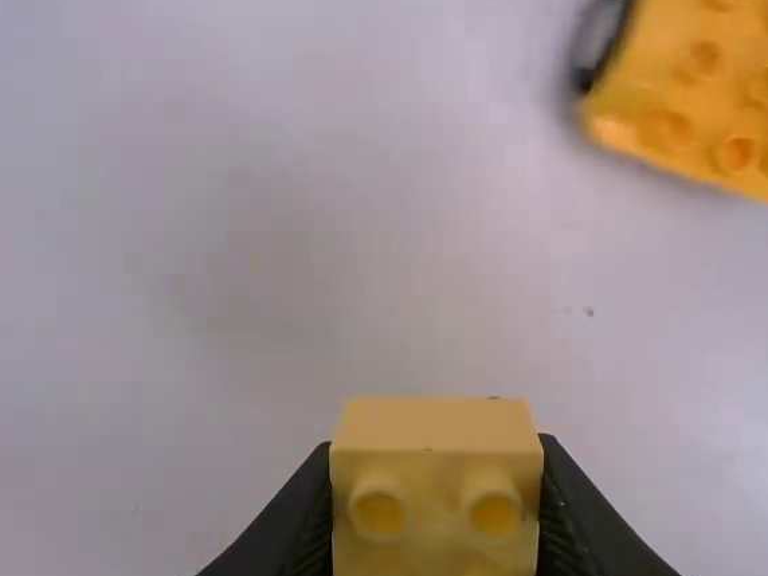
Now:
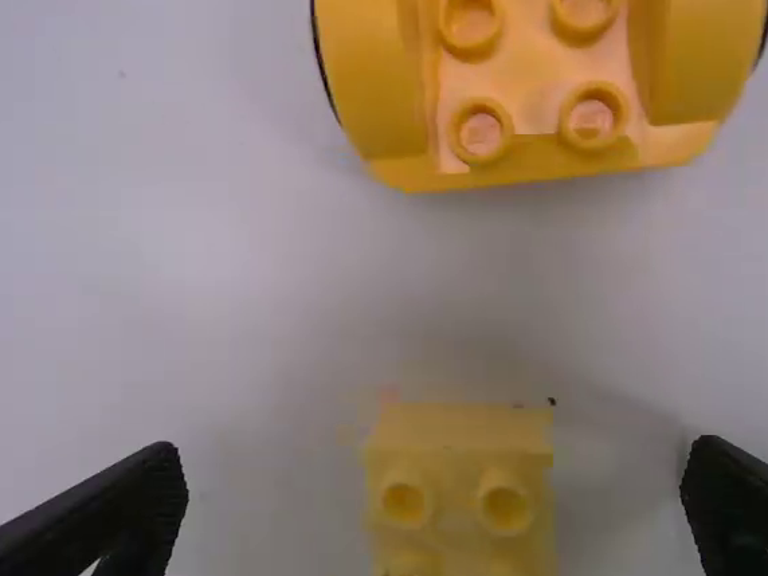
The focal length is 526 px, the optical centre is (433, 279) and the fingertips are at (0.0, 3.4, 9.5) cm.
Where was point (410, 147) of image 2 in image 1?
[627, 117]
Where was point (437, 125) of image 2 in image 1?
[646, 110]
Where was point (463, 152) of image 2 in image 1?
[652, 135]
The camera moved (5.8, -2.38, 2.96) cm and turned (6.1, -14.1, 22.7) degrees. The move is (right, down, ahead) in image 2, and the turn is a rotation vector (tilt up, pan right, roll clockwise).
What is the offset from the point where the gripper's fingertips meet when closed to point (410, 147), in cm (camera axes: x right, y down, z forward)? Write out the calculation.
In image 1: (627, 117)
Lens distortion: small
With the camera's turn undone = (627, 117) rotated by (-6.1, 14.1, -22.7) degrees = (700, 68)
Disparity in x = 700 - 410 = 290 px
Pixels from centre = 700 - 433 = 267 px
Depth = (focal length × move right - pixels from centre × move ahead) / disparity = (526 × 5.8 - 267 × 2.96) / 290 = (3050.8 - 790.32) / 290 = 2260.48 / 290 = 7.8 cm
Right of the camera = (x - centre x) × depth / focal length = (410 - 433) × 7.8 / 526 = -0.3 cm
Down from the camera = (y - centre y) × depth / focal length = (147 - 279) × 7.8 / 526 = -2.0 cm
Offset = (right, down, depth) - fingertips = (-0.3, -2.0, 7.8) - (0.0, 3.4, 9.5) = (-0.3, -5.4, -1.7) cm
Between the fingers? no
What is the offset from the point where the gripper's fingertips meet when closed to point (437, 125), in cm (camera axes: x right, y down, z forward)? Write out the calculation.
In image 1: (646, 110)
Lens distortion: small
With the camera's turn undone = (646, 110) rotated by (-6.1, 14.1, -22.7) degrees = (718, 52)
Disparity in x = 718 - 437 = 281 px
Pixels from centre = 718 - 433 = 285 px
Depth = (focal length × move right - pixels from centre × move ahead) / disparity = (526 × 5.8 - 285 × 2.96) / 281 = (3050.8 - 843.6) / 281 = 2207.2 / 281 = 7.9 cm
Right of the camera = (x - centre x) × depth / focal length = (437 - 433) × 7.9 / 526 = 0.1 cm
Down from the camera = (y - centre y) × depth / focal length = (125 - 279) × 7.9 / 526 = -2.3 cm
Offset = (right, down, depth) - fingertips = (0.1, -2.3, 7.9) - (0.0, 3.4, 9.5) = (0.1, -5.7, -1.6) cm
Between the fingers? no
